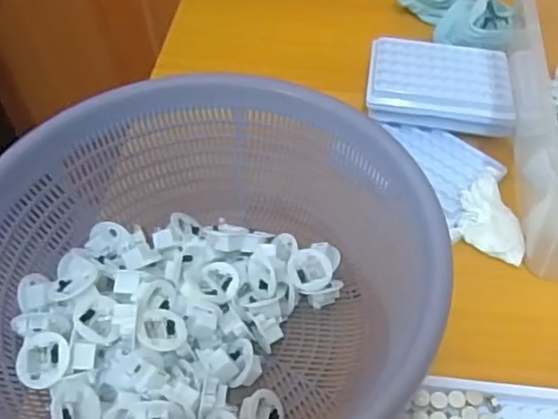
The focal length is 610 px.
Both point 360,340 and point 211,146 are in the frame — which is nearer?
point 360,340

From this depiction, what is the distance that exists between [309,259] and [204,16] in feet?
1.149

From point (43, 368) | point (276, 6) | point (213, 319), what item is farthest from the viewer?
point (276, 6)

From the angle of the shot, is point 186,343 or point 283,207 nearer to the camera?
point 186,343

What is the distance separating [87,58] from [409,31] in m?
0.469

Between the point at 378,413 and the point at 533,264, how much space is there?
22.9 cm

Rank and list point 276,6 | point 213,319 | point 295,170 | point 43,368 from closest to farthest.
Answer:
point 43,368 → point 213,319 → point 295,170 → point 276,6

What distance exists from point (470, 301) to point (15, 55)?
73.3 cm

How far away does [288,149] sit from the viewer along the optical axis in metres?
0.460

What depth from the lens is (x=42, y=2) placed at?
83.5 cm

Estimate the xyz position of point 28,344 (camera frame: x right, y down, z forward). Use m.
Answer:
(-0.148, 0.081, 0.379)

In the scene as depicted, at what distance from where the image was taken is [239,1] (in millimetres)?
694

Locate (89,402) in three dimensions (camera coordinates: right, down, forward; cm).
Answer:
(-11.2, 11.5, 37.2)

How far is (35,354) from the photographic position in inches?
14.93

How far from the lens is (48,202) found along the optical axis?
0.433 m

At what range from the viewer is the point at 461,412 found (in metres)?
0.365

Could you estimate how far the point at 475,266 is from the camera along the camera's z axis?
0.468 m

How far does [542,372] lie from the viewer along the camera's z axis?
0.416 meters

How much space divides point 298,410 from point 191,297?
0.105 meters

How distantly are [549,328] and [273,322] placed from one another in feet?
0.676

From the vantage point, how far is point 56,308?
40.5 cm

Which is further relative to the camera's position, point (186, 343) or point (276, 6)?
point (276, 6)

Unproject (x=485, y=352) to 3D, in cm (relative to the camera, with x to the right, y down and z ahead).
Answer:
(15.0, 10.4, 42.6)
